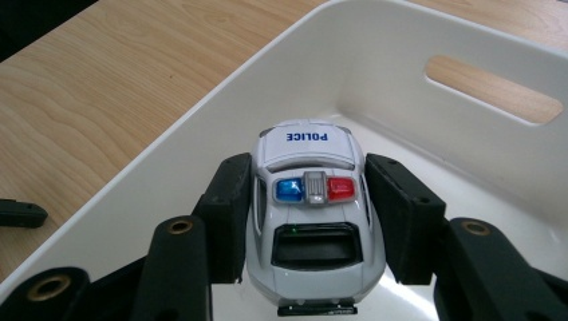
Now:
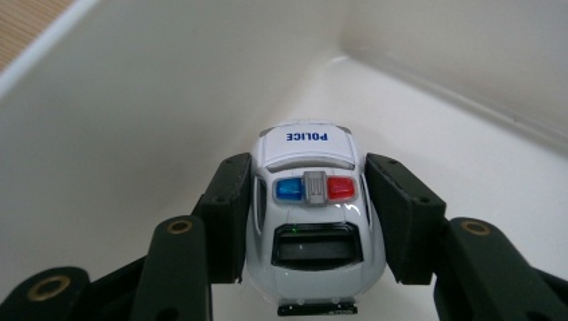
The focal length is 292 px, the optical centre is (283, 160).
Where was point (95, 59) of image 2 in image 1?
[224, 102]
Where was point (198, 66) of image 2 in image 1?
[259, 110]
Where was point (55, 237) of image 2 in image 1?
[183, 184]
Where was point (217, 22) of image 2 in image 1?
[271, 90]
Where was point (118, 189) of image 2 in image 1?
[211, 168]
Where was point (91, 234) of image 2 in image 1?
[194, 190]
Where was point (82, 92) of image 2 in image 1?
[215, 115]
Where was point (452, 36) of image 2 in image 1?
[401, 106]
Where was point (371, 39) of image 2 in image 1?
[356, 105]
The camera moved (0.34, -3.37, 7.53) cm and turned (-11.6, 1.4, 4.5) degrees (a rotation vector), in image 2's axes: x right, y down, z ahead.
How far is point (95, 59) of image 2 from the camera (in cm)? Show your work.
Same point in image 1: (224, 102)
Lens distortion: small
Without the rotation = (224, 102) rotated by (11.6, -1.4, -4.5) degrees = (205, 42)
Shift in x = 205 − 95 = 110 px
Pixels from centre = 205 − 283 = -78 px
Depth = (focal length × move right − pixels from centre × move ahead) ÷ shift = (292 × 0.34 − (-78) × 7.53) ÷ 110 = (99.28 − (-587.34)) ÷ 110 = 686.62 ÷ 110 = 6.2 cm
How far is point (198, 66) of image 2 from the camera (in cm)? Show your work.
Same point in image 1: (259, 110)
Lens distortion: small
Without the rotation = (259, 110) rotated by (11.6, -1.4, -4.5) degrees = (244, 48)
Shift in x = 244 − 198 = 46 px
Pixels from centre = 244 − 283 = -39 px
Depth = (focal length × move right − pixels from centre × move ahead) ÷ shift = (292 × 0.34 − (-39) × 7.53) ÷ 46 = (99.28 − (-293.67)) ÷ 46 = 392.95 ÷ 46 = 8.5 cm
